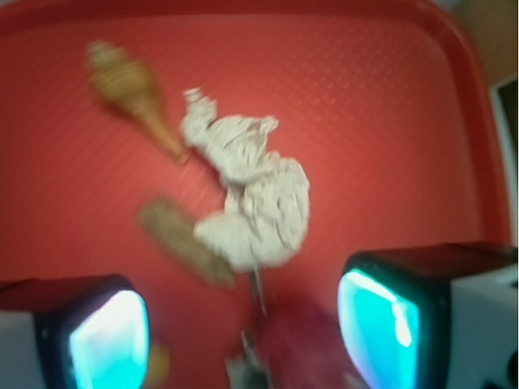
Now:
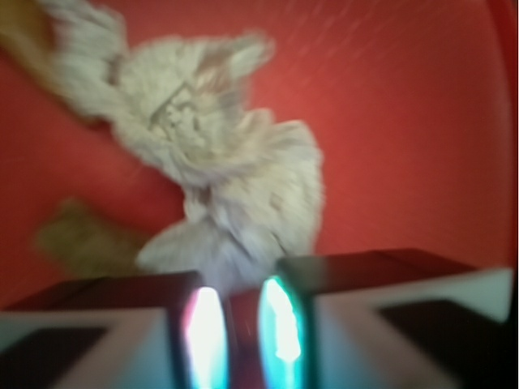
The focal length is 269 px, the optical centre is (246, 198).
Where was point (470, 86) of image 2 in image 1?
[426, 125]
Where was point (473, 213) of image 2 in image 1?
[437, 217]
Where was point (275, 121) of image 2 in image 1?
[283, 155]
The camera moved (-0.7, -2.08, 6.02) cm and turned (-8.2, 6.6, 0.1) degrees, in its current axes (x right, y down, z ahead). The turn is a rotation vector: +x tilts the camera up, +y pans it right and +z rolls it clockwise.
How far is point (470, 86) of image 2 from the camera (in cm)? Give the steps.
Same point in image 1: (426, 125)
Lens distortion: too large to triangulate
Depth by eye ≈ 11.9 cm
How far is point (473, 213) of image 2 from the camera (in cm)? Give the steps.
Same point in image 1: (437, 217)
Lens distortion: too large to triangulate
Depth by eye ≈ 12.6 cm
